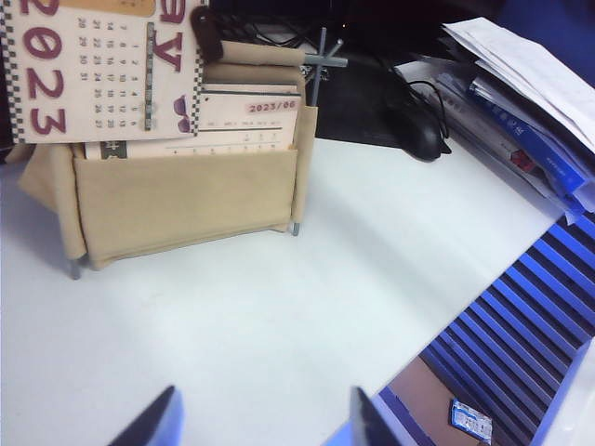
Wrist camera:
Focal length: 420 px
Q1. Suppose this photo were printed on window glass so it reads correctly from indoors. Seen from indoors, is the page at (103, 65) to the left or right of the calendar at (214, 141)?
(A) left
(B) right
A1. A

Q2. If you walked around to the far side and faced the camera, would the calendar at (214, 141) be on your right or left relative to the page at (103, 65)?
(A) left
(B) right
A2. A

